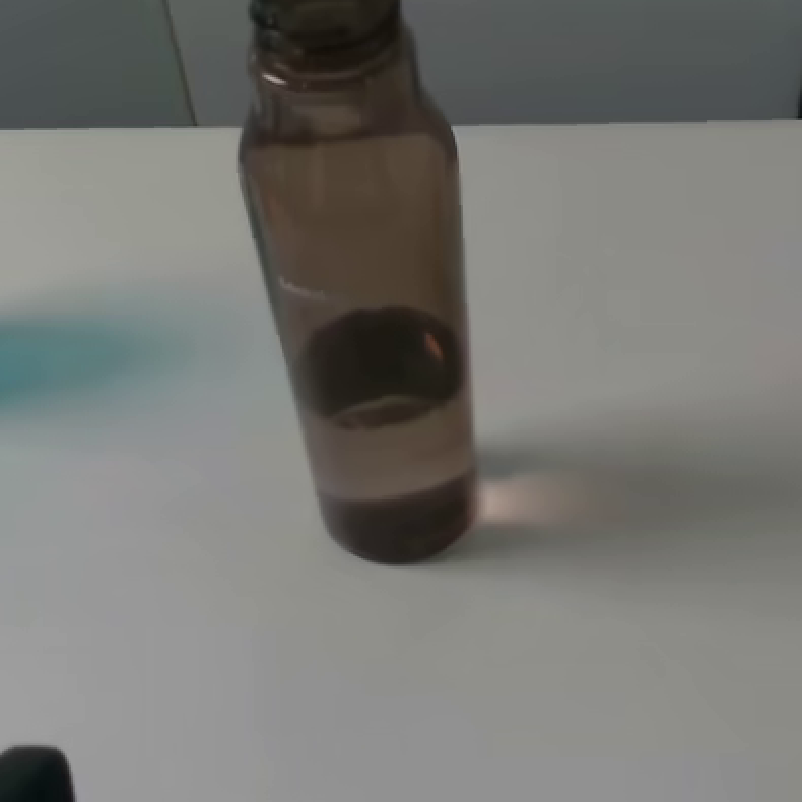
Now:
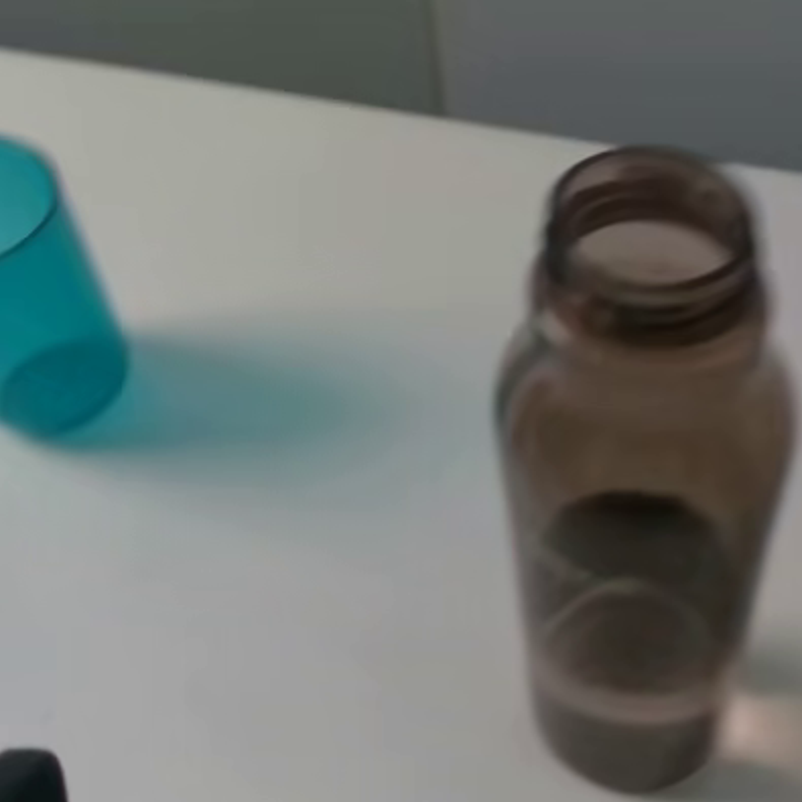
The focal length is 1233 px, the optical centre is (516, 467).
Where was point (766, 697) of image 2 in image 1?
[508, 479]
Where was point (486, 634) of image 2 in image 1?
[283, 481]
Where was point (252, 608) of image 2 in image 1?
[81, 498]
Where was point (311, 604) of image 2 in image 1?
[131, 487]
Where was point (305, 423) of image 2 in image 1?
[104, 367]
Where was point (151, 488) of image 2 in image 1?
out of view
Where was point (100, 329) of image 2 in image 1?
out of view
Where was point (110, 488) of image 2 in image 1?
out of view
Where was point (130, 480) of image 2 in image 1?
out of view
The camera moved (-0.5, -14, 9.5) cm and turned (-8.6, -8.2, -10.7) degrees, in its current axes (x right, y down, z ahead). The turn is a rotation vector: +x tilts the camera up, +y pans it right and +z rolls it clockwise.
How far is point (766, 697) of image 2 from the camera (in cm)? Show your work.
In image 1: (508, 479)
Lens distortion: small
Without the rotation = (508, 479) rotated by (8.6, 8.2, 10.7) degrees = (701, 308)
Parallax in y = 308 - 697 = -389 px
Pixels from centre = 308 - 467 = -159 px
Depth = (focal length × move down - pixels from centre × move ahead) / parallax = (1233 × (-14) - (-159) × 9.5) / (-389) = (-17262 - (-1510.5)) / (-389) = -15751.5 / (-389) = 40.5 cm
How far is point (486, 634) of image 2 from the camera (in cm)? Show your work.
In image 1: (283, 481)
Lens distortion: small
Without the rotation = (283, 481) rotated by (8.6, 8.2, 10.7) degrees = (478, 270)
Parallax in y = 270 - 634 = -364 px
Pixels from centre = 270 - 467 = -197 px
Depth = (focal length × move down - pixels from centre × move ahead) / parallax = (1233 × (-14) - (-197) × 9.5) / (-364) = (-17262 - (-1871.5)) / (-364) = -15390.5 / (-364) = 42.3 cm
